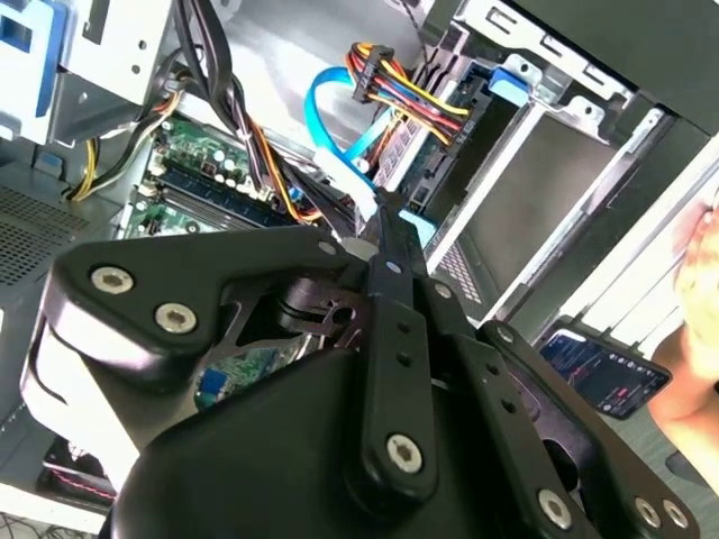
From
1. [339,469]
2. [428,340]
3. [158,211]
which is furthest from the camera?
[158,211]

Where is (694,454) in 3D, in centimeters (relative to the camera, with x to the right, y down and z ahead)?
(40.0, 22.3, 52.3)

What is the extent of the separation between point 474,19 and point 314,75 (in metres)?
0.19

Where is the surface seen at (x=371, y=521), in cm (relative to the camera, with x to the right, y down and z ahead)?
(0.2, 3.5, 6.1)

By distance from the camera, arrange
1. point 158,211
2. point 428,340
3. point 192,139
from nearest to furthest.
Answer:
point 428,340 < point 192,139 < point 158,211

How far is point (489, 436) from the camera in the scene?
0.08 metres

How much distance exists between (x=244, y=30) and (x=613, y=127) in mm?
255

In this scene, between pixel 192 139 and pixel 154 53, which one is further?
pixel 192 139

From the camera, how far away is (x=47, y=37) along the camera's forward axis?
0.545 ft

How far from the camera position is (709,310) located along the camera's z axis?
1.271 ft

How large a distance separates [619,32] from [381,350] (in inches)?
6.43

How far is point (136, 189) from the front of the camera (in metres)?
0.36

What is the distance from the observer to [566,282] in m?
0.22

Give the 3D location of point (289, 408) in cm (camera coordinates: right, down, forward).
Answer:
(-1.1, 2.3, 7.1)

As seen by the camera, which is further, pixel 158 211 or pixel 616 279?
pixel 616 279

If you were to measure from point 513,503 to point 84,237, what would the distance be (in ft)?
1.12

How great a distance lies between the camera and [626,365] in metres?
0.46

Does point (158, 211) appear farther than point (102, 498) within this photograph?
Yes

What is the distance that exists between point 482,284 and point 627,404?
32.6 centimetres

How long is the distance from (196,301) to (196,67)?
0.687 ft

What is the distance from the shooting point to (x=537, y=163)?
0.29 m

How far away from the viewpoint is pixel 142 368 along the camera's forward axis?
6.8 cm

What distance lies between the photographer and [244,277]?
0.09m
